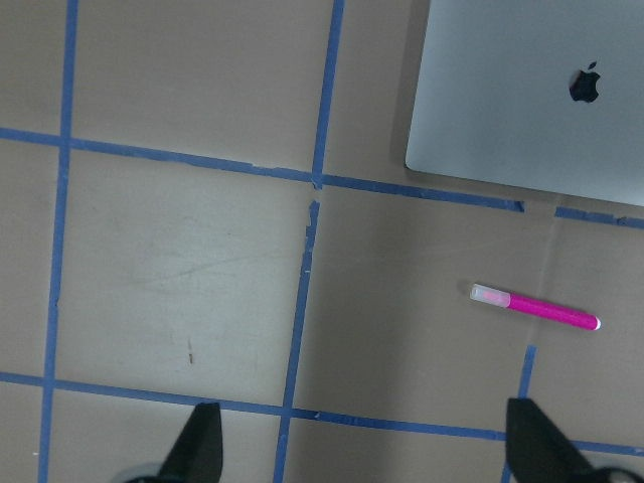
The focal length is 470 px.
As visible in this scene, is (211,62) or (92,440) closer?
(211,62)

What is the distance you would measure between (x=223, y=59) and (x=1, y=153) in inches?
9.04

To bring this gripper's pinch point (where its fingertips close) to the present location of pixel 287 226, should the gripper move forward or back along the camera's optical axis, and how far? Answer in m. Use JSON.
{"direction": "forward", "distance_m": 0.297}

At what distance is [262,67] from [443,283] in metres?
0.27

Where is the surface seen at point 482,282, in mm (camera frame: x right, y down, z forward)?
(159, 39, 469)

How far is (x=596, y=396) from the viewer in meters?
0.49

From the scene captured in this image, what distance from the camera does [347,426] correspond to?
0.48 meters

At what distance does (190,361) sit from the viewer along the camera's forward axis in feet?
1.55

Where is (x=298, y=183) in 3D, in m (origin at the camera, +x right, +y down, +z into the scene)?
(-0.026, -0.058, 0.453)

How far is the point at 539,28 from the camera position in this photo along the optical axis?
430 mm

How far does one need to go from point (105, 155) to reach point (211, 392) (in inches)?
10.11

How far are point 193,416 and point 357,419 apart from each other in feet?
1.24

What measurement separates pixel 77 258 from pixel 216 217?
14.2cm

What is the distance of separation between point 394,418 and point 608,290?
9.98 inches

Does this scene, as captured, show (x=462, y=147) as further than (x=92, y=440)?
No

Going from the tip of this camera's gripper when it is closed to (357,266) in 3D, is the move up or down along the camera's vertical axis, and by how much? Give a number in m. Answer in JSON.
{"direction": "up", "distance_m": 0.035}

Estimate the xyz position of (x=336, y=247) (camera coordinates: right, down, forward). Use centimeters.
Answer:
(1.2, 0.4, 46.1)

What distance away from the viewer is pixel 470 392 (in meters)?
0.48

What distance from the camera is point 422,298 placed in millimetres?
470

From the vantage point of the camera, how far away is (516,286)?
47.0cm

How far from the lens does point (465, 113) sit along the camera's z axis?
441mm

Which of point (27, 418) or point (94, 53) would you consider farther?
point (27, 418)

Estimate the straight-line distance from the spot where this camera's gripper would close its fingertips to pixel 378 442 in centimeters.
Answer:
36.3

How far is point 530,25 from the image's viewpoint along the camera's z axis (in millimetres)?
430

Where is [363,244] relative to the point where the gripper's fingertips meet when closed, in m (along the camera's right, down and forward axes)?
(0.026, -0.057, 0.301)
